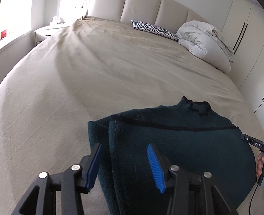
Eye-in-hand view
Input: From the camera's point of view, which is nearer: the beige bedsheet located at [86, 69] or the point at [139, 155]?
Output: point at [139, 155]
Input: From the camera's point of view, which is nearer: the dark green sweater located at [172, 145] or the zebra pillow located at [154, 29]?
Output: dark green sweater
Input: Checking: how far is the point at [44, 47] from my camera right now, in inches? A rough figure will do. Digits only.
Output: 12
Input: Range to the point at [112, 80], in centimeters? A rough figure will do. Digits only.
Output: 25
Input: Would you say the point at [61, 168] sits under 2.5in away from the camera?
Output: no
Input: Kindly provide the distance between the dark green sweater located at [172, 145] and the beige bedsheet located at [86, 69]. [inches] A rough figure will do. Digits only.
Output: 9
